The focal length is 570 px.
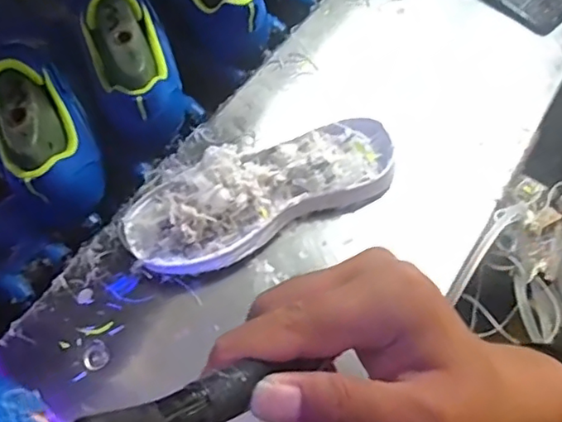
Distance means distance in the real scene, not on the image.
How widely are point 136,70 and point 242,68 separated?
146 mm

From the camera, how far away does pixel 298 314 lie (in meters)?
0.226

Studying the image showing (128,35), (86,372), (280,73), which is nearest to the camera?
(86,372)

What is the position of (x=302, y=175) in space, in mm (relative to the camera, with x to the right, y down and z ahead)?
(16, -28, 435)

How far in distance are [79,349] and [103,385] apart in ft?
0.100

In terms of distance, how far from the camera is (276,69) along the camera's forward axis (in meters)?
0.521

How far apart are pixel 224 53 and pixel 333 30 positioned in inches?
4.39

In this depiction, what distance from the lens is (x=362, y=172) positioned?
1.478ft

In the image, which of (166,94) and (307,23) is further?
(307,23)

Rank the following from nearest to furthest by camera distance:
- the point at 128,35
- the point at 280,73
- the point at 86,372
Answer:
the point at 86,372 → the point at 128,35 → the point at 280,73

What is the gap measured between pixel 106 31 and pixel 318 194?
222 mm

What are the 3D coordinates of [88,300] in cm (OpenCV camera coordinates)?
(-13.8, 6.4, 41.9)

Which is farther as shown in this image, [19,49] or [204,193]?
[19,49]

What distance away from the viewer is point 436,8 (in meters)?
0.566

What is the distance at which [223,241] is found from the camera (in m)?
0.425

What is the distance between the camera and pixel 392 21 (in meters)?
0.560

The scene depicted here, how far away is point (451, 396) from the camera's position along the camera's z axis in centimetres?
21.7

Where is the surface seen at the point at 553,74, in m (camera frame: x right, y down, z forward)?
(0.261, -0.131, 0.537)

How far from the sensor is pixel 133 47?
45.9 cm

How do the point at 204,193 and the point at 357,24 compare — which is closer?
the point at 204,193

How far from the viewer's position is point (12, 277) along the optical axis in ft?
1.515

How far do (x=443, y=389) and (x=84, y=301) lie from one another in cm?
28.4

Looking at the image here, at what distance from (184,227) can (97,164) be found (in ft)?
0.414
